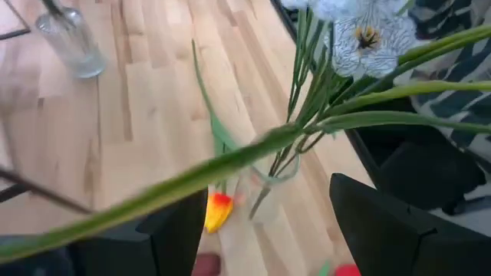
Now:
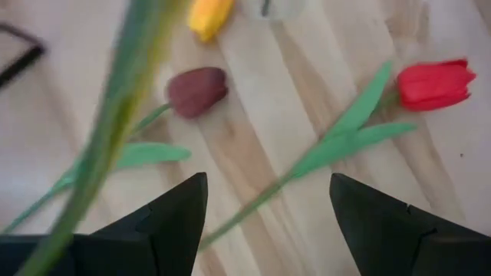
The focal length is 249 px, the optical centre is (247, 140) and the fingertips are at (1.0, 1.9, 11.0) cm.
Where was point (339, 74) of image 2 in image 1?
[296, 265]
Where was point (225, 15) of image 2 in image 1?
[226, 219]
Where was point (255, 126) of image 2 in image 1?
out of view
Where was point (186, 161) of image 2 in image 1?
out of view
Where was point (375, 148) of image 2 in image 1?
out of view
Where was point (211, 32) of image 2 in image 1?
[215, 228]
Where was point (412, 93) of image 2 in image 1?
out of view
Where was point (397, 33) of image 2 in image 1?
[334, 237]
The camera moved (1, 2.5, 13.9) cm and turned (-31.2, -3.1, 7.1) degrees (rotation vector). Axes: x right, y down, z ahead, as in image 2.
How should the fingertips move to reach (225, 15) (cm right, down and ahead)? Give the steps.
Same point in image 1: (226, 219)
Lens distortion: small
With the camera's turn undone = (226, 219) rotated by (31.2, 3.1, -7.1) degrees = (241, 81)
Disparity in y = 81 - 15 = 66 px
Pixels from centre = 81 - 140 = -59 px
Depth = (focal length · move down - pixels from centre · move ahead) / disparity = (249 · 2.5 - (-59) · 13.9) / 66 = (622.5 - (-820.1)) / 66 = 1442.6 / 66 = 21.9 cm
Right of the camera = (x - centre x) · depth / focal length = (225 - 247) · 21.9 / 249 = -1.9 cm
Down from the camera = (y - centre y) · depth / focal length = (15 - 140) · 21.9 / 249 = -11.0 cm
From the fingertips = (right, down, depth) - fingertips = (-1.9, -11.0, 21.9) - (1.0, 1.9, 11.0) = (-2.9, -12.9, 10.9) cm
Between the fingers? no
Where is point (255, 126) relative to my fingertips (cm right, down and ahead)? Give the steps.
Same point in image 1: out of view, so can't triangulate
Estimated depth ≈ 22.8 cm
Right of the camera = (x - centre x) · depth / focal length = (255 - 247) · 22.8 / 249 = 0.7 cm
Down from the camera = (y - centre y) · depth / focal length = (126 - 140) · 22.8 / 249 = -1.3 cm
From the fingertips = (right, down, depth) - fingertips = (0.7, -1.3, 22.8) - (1.0, 1.9, 11.0) = (-0.3, -3.2, 11.8) cm
Between the fingers? no
